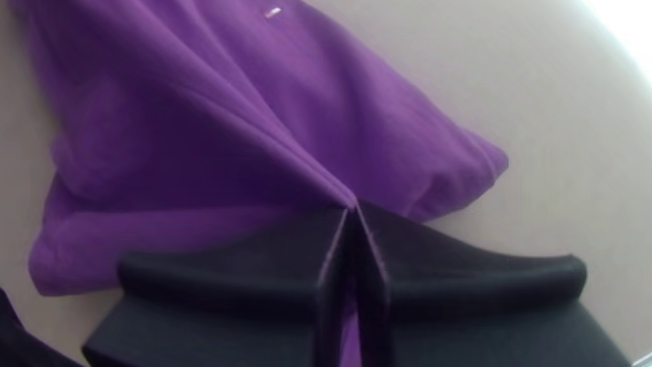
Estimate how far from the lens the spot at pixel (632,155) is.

0.191 m

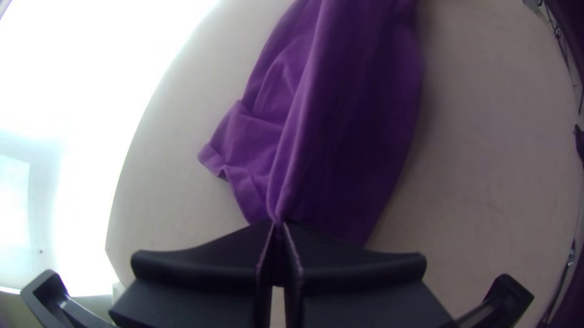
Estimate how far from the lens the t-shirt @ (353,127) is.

0.158 m

